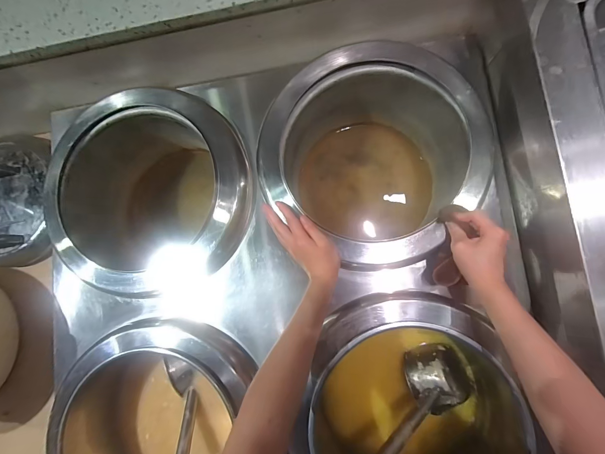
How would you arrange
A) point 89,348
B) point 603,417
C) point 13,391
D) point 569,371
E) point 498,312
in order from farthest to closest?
1. point 13,391
2. point 89,348
3. point 498,312
4. point 569,371
5. point 603,417

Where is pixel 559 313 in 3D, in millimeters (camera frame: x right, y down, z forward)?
(327, 110, 369)

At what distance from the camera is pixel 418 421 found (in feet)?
1.449

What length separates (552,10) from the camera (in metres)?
0.351

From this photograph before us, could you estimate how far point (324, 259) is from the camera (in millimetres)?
419

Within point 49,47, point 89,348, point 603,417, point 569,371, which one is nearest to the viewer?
point 603,417

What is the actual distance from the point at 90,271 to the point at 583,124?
729 mm

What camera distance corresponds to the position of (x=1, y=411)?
0.572 metres

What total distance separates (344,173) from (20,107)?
0.702 meters

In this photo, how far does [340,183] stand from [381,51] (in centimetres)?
27.5

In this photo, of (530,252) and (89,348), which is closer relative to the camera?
(530,252)

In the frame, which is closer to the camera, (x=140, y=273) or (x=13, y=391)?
(x=140, y=273)

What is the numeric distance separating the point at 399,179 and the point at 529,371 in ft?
1.378

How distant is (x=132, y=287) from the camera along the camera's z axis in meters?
0.475

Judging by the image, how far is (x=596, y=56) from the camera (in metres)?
0.338

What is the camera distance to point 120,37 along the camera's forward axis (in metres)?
0.405

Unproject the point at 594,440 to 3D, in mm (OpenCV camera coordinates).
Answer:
(259, 189, 257)

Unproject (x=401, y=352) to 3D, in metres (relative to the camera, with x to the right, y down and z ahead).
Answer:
(0.180, 0.228, 0.528)

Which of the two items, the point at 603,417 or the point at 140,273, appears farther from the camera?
the point at 140,273

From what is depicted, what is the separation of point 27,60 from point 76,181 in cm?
18.9

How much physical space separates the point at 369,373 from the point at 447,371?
13.1cm

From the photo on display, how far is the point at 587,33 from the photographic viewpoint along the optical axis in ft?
1.120

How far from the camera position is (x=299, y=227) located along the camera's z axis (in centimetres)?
43.5
